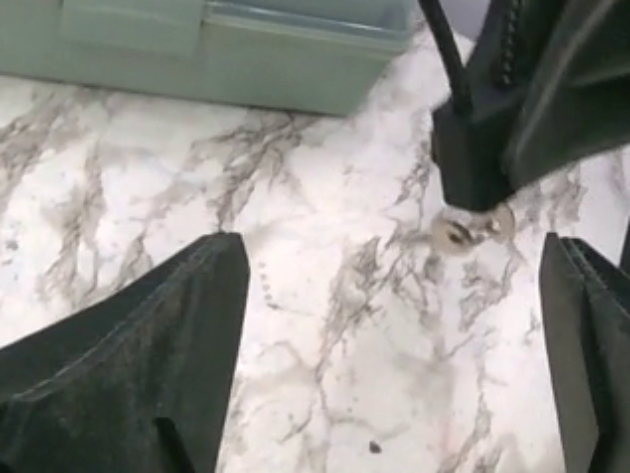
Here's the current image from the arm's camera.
Is the spot at (175, 116) in front of the spot at (259, 420), as seen from the camera? (yes/no)
No
Is the gap between the camera and the spot at (70, 98) smaller than 1200 mm? (yes/no)
Yes
Which object, the spot at (531, 146) or the spot at (42, 193), has more distance to the camera?
The spot at (42, 193)
From where this photo was taken, how far away is the spot at (326, 205)?
Around 638 mm
Compute the norm of the vector from the spot at (531, 146) to the spot at (42, 193).
Around 439 mm
